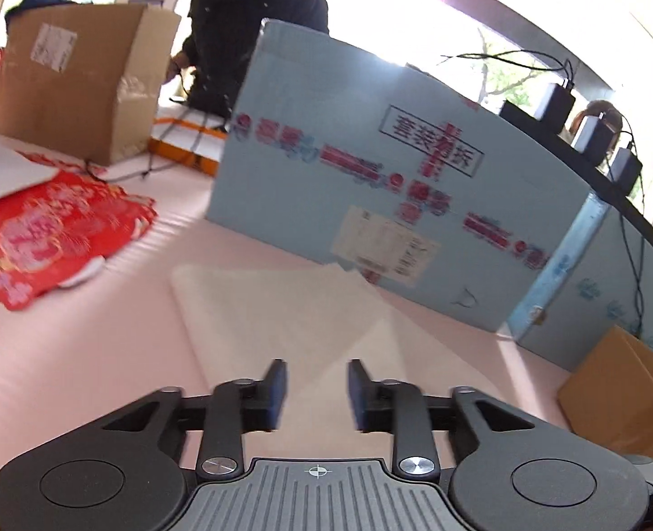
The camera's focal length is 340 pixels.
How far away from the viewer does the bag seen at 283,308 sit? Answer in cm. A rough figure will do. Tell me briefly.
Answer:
About 35 cm from the camera.
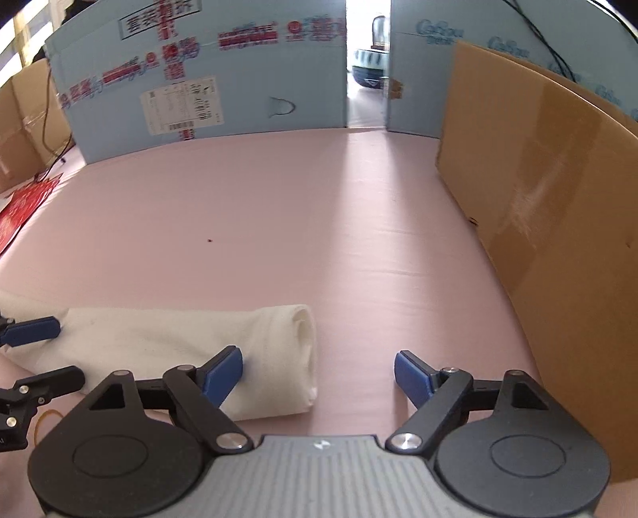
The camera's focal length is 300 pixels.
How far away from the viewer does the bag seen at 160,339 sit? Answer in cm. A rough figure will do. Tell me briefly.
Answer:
About 17 cm from the camera.
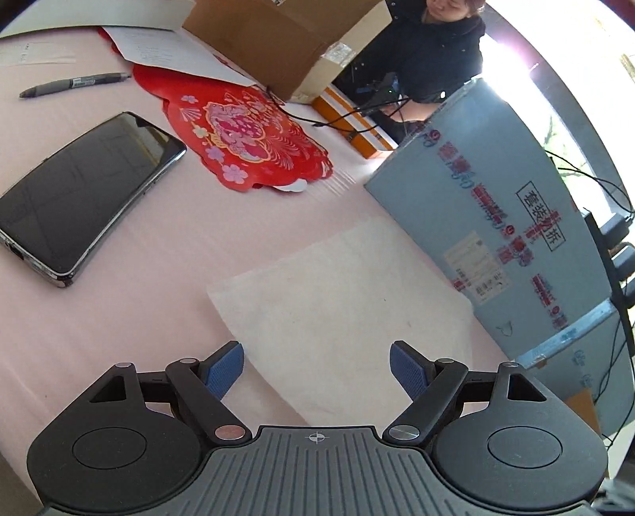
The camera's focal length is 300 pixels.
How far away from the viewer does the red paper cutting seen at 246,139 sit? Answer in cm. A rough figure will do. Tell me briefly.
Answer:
About 31 cm from the camera.
